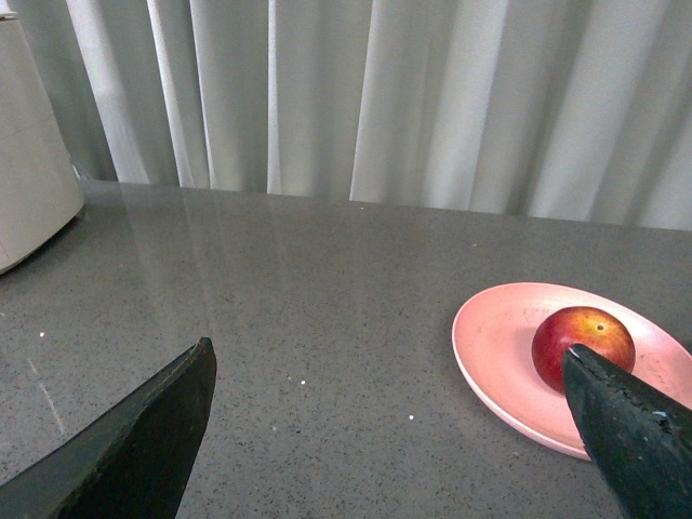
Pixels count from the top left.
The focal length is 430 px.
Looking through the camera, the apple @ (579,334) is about 14.4 inches away.
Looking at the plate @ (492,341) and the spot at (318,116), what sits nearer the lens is the plate @ (492,341).
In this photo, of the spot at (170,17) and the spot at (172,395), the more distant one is the spot at (170,17).
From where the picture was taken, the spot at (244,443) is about 13.8 inches away.
